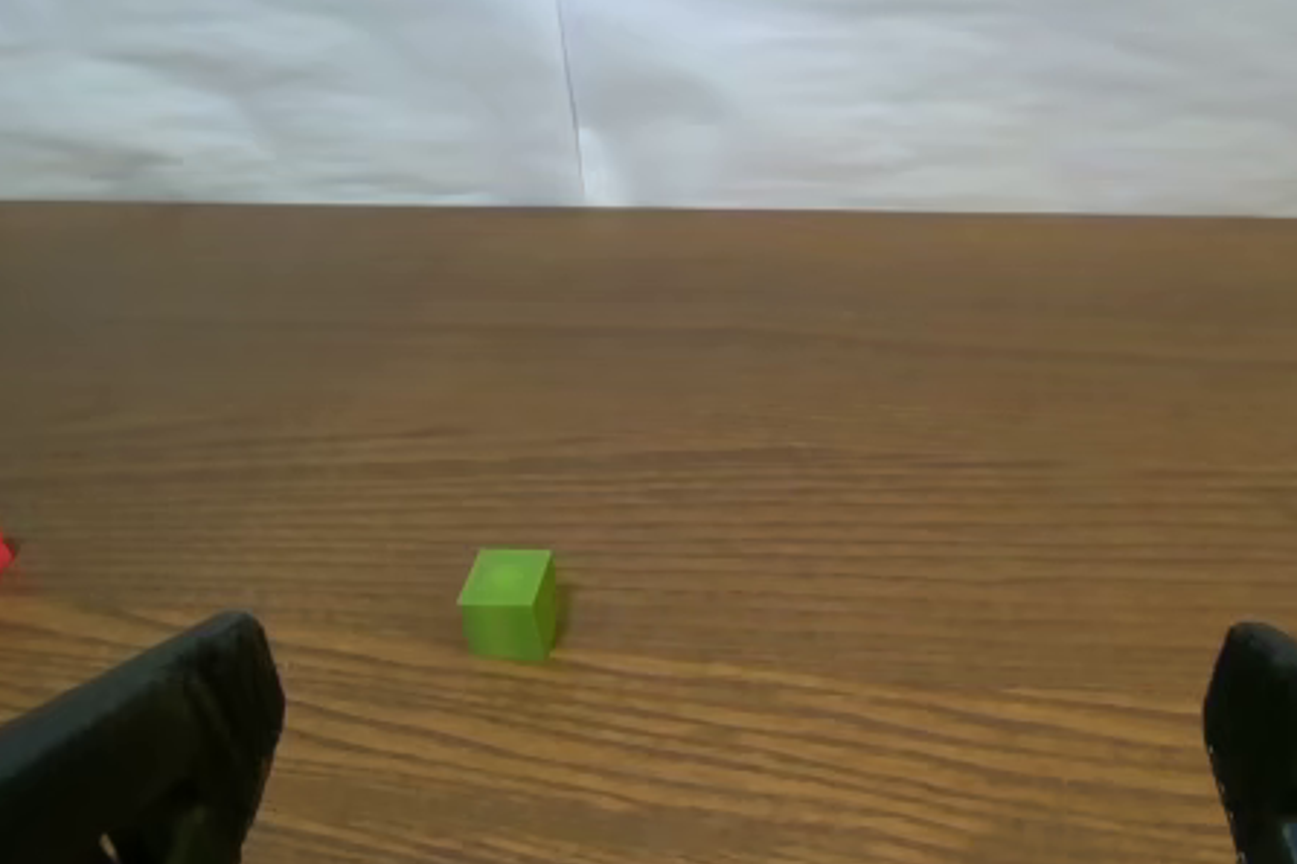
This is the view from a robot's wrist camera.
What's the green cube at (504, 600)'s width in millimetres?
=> 32
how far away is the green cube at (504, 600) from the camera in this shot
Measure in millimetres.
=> 321
